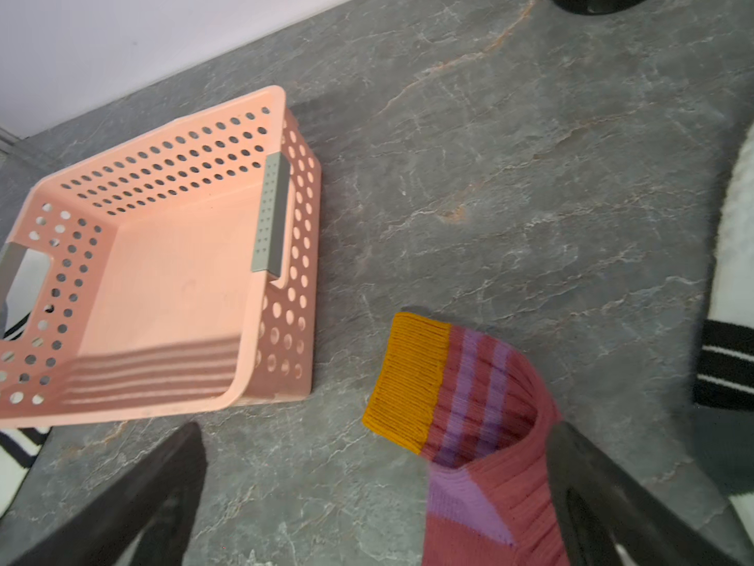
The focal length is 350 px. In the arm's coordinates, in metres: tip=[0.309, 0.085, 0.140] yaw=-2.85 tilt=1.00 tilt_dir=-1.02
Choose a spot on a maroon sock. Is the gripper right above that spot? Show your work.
Maroon sock: pixel (491, 427)
Where the gripper would land: (454, 445)
Offset right in the image ≈ 0.022 m
Offset up in the image ≈ 0.008 m
Image right, in the arm's axes = (cos(yaw), sin(yaw)) = (cos(-2.85), sin(-2.85)) = (-0.958, -0.287)
Image up, in the arm's axes = (-sin(yaw), cos(yaw)) = (0.287, -0.958)
Move = offset right × image right + offset up × image up = 0.022 × (-0.958, -0.287) + 0.008 × (0.287, -0.958) = (-0.019, -0.014) m
New position = tip + move = (0.309, 0.085) + (-0.019, -0.014) = (0.290, 0.071) m
Distance to move = √((-0.019)² + (-0.014)²) = 0.024 m
Lined up (within 0.02 m)? 0.024 ≥ 0.02, so no
